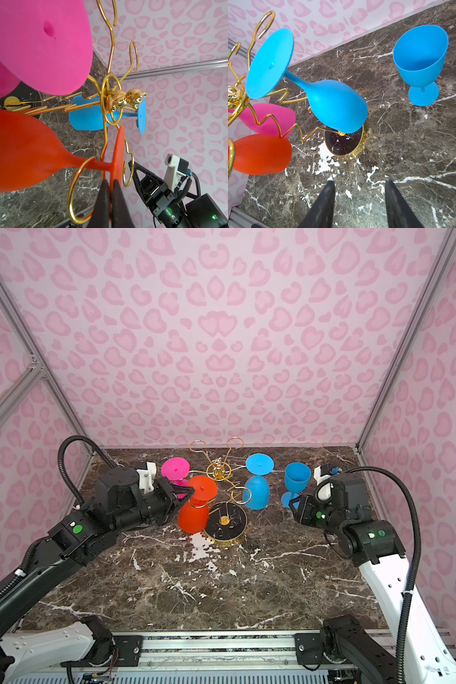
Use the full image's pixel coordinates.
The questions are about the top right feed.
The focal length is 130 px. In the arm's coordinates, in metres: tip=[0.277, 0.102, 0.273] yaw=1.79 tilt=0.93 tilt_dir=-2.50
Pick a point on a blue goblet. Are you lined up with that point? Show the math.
Blue goblet: pixel (421, 57)
Spot straight below the gripper: (410, 171)
Offset right in the picture ≈ 0.068 m
Offset up in the picture ≈ 0.214 m
Picture right, in the arm's axes = (cos(yaw), sin(yaw)) = (cos(1.79), sin(1.79)) = (-0.217, 0.976)
Picture up, in the arm's axes = (-sin(yaw), cos(yaw)) = (-0.976, -0.217)
Move = offset right · picture right + offset up · picture up = 0.068 · (-0.217, 0.976) + 0.214 · (-0.976, -0.217) = (-0.224, 0.020) m
New position = tip + move = (0.277, 0.102) + (-0.224, 0.020) = (0.053, 0.122) m
Length of the move = √((-0.224)² + 0.020²) = 0.225 m
Lined up (within 0.02 m)? 0.225 ≥ 0.02, so no
